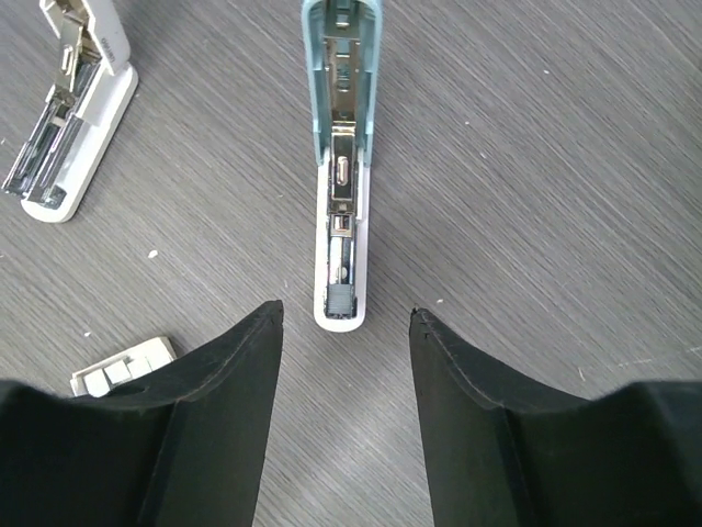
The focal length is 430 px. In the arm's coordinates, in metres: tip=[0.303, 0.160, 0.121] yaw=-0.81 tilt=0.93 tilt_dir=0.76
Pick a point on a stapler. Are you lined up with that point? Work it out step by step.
Stapler: pixel (95, 79)
Going straight down, the gripper lands at: (346, 305)
Offset right in the picture ~ -0.137 m
Offset up in the picture ~ 0.120 m
Picture right, in the arm's axes = (cos(yaw), sin(yaw)) = (cos(-0.81), sin(-0.81)) = (0.689, -0.724)
Picture up, in the arm's axes = (-sin(yaw), cos(yaw)) = (0.724, 0.689)
Move = offset right * picture right + offset up * picture up = -0.137 * (0.689, -0.724) + 0.120 * (0.724, 0.689) = (-0.008, 0.182) m
Goal = tip + move = (0.303, 0.160) + (-0.008, 0.182) = (0.295, 0.342) m
Length of the move = sqrt((-0.008)**2 + 0.182**2) = 0.182 m
Lined up (within 0.02 m)? 0.182 >= 0.02, so no
